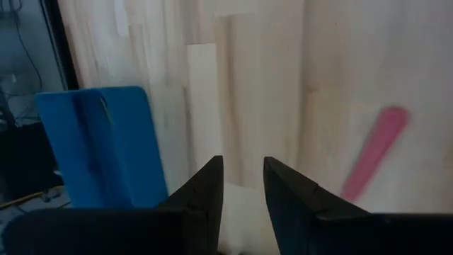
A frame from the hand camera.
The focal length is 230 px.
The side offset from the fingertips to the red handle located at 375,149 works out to 4.8 inches right.
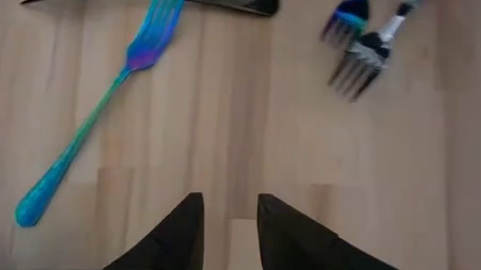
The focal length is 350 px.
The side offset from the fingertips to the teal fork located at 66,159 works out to 4.5 inches left.
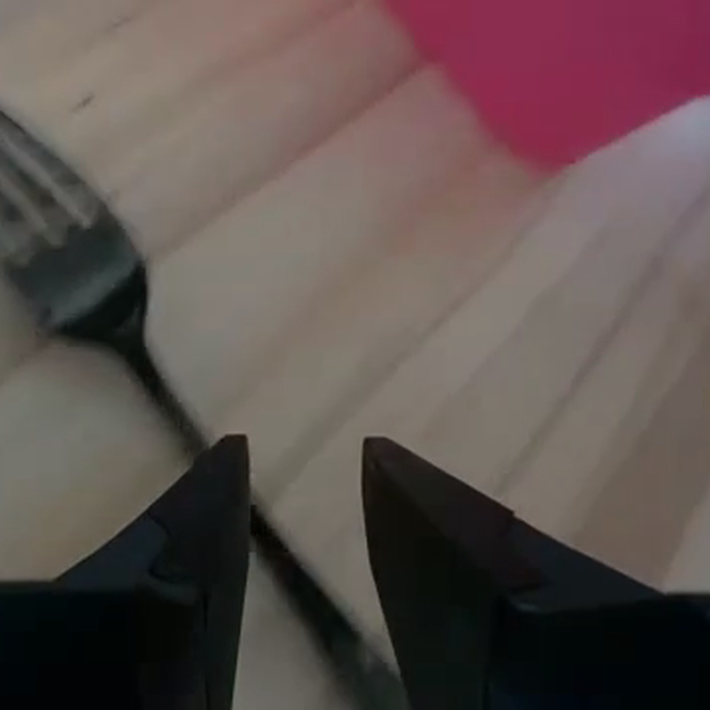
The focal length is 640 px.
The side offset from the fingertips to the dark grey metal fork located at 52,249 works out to 1.9 inches left.
